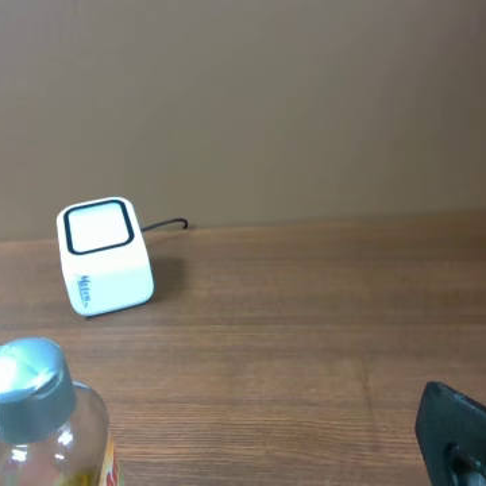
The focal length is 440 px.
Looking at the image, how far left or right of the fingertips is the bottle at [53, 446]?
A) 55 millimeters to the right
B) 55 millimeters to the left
B)
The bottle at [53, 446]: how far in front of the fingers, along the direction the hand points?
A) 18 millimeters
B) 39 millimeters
B)
